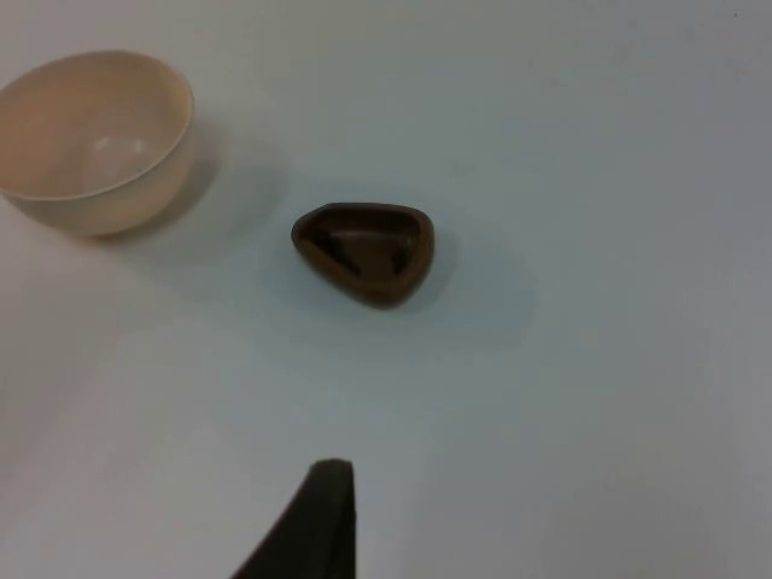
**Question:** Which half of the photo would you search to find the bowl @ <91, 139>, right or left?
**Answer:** left

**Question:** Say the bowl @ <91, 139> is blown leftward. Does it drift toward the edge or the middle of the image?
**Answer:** the edge

